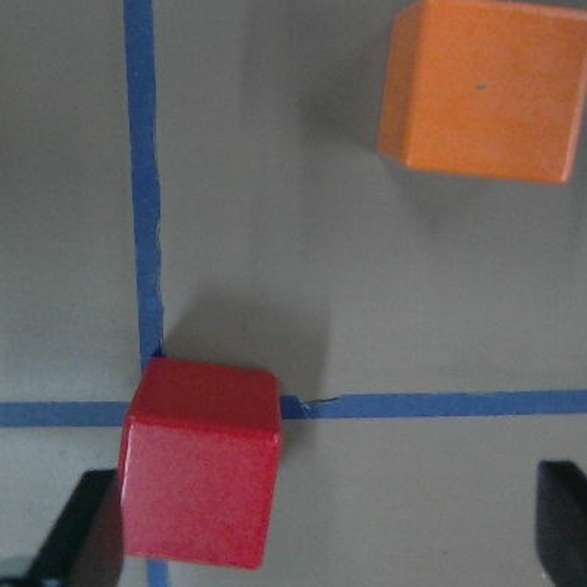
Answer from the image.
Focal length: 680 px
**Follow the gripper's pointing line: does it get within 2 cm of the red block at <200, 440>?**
no

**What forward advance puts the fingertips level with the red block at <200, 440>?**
5 cm

